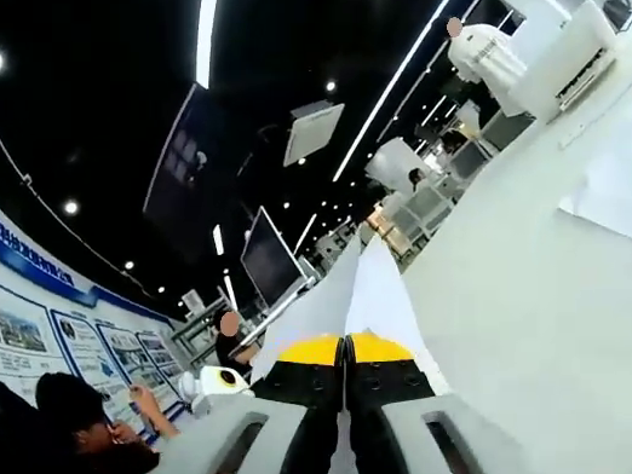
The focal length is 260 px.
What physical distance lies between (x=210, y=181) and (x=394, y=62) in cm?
416.3

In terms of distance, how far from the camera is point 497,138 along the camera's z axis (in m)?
1.607

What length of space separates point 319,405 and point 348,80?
3.994 m

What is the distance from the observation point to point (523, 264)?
183mm

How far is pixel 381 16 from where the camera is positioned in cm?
236.5

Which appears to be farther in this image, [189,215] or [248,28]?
[248,28]

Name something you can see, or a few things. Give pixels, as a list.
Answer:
- white counter [561, 289]

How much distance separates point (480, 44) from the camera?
1.042m

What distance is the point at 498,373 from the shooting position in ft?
0.373

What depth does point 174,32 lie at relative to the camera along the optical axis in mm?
1339

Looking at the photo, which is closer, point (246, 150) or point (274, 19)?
point (246, 150)

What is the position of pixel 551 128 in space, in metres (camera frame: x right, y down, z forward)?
(0.568, -0.258, 0.378)

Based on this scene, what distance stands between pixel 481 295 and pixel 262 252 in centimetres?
66.1

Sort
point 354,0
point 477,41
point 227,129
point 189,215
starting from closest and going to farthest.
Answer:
point 227,129
point 189,215
point 477,41
point 354,0

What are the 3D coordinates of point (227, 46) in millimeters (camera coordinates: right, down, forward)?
(-889, -1732, 1780)

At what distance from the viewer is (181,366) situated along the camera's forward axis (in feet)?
11.187

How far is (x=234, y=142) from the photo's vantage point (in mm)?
689

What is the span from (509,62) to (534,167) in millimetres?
1387
